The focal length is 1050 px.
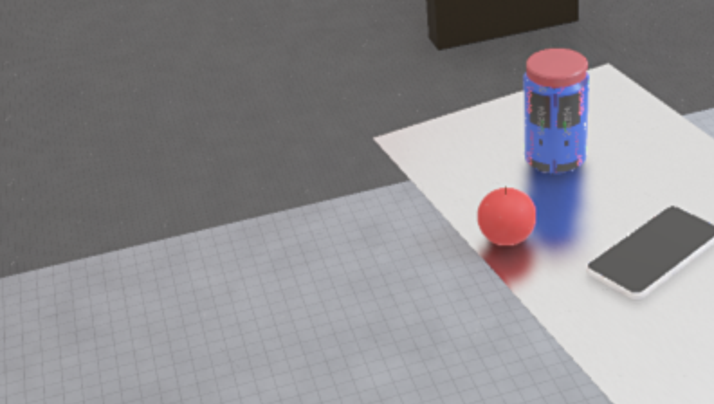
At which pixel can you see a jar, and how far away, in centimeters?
(556, 110), 120.9 centimeters

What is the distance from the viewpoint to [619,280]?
1.081 meters

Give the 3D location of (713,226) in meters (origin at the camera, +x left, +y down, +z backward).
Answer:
(-0.394, 0.026, -1.138)

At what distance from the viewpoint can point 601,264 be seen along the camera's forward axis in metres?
1.106

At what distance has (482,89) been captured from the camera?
115.94 inches

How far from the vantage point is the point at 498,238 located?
3.731 ft

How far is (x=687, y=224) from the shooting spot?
114.6 centimetres

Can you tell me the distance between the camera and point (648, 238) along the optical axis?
113.2 centimetres

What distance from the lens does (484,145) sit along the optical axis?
1334 mm

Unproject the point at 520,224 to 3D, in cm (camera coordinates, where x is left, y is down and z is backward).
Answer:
(-17.6, 2.4, -112.6)

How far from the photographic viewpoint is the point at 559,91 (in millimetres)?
1196

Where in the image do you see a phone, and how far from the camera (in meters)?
(653,251), 1.114 meters
